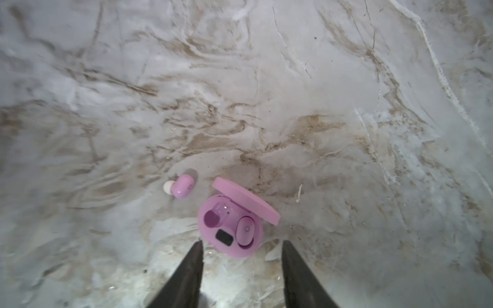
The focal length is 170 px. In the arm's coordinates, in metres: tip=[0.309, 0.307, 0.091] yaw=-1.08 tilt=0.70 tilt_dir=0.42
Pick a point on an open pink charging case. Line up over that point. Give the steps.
Open pink charging case: pixel (226, 248)
Going straight down, the gripper lands at: (236, 231)
Error right in the picture ≈ -0.008 m
Error up in the picture ≈ -0.013 m
Picture right, in the arm's axes = (cos(yaw), sin(yaw)) = (cos(-1.08), sin(-1.08)) = (0.471, -0.882)
Picture up, in the arm's axes = (-sin(yaw), cos(yaw)) = (0.882, 0.471)
Move = error right × picture right + error up × picture up = -0.008 × (0.471, -0.882) + (-0.013) × (0.882, 0.471) = (-0.015, 0.001) m
New position = tip + move = (0.309, 0.307) + (-0.015, 0.001) = (0.294, 0.308) m
Length of the move = √((-0.015)² + 0.001²) = 0.015 m
Already lined up (within 0.02 m)? 0.015 < 0.02, so yes
